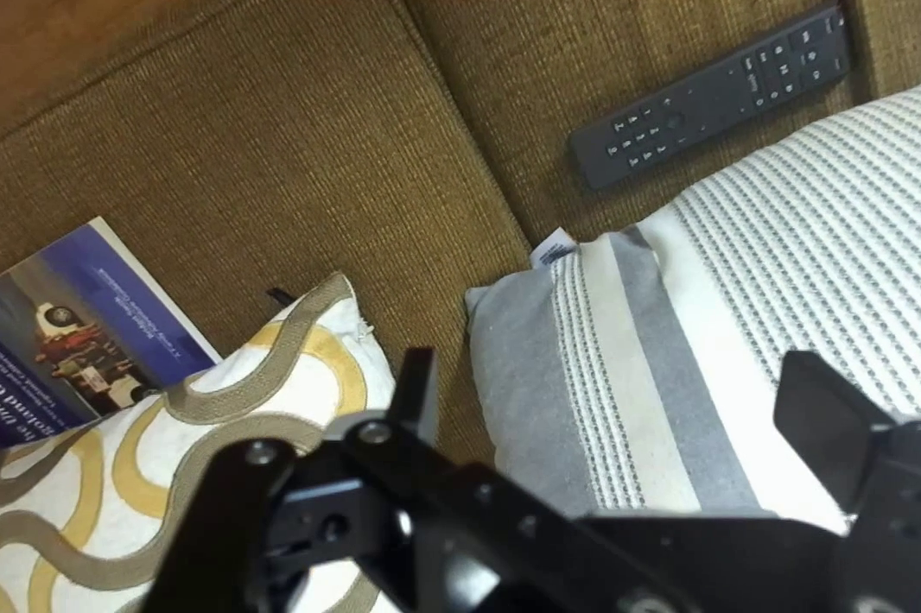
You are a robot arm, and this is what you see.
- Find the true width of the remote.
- 4cm
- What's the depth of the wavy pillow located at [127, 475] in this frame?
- 42cm
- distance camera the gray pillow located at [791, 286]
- 32cm
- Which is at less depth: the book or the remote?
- the remote
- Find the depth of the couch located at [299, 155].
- 44cm
